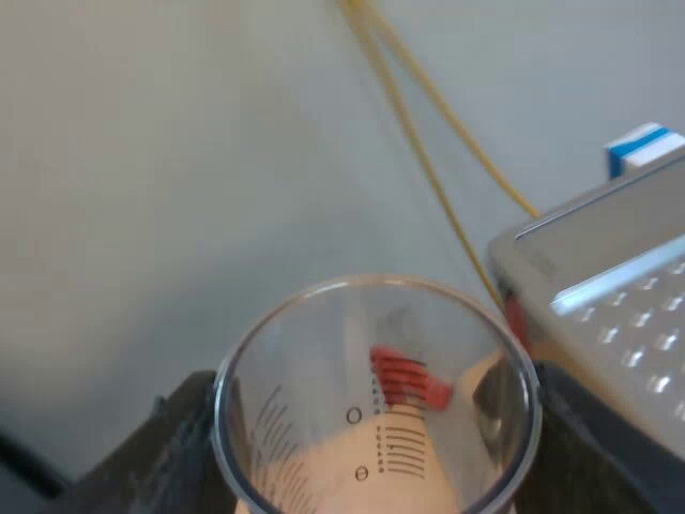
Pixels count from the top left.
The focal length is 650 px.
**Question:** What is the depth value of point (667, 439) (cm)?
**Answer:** 26.2

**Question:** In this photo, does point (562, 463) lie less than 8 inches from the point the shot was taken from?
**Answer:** Yes.

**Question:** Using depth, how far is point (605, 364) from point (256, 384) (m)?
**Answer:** 0.217

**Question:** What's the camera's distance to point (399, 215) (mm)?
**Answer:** 1122

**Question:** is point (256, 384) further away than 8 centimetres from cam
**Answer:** Yes.

